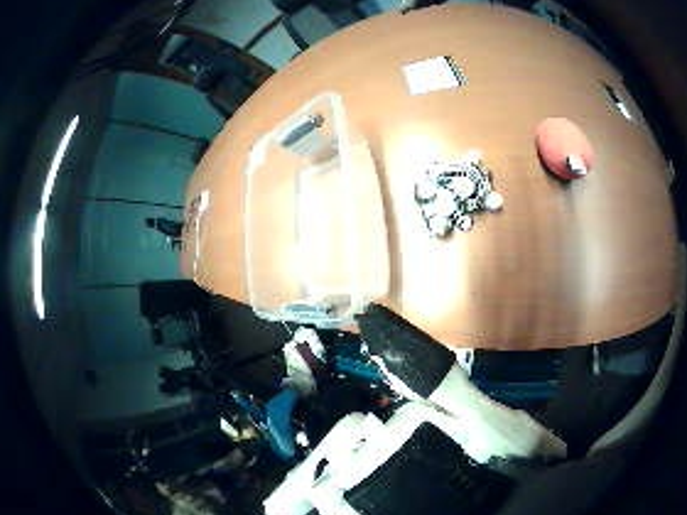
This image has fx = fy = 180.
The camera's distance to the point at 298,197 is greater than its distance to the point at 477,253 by 24.6 cm.
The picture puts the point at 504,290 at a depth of 27.5 cm.
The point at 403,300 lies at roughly 38.8 cm from the camera.
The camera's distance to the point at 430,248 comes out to 36.1 cm.
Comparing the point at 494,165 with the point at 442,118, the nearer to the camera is the point at 494,165.
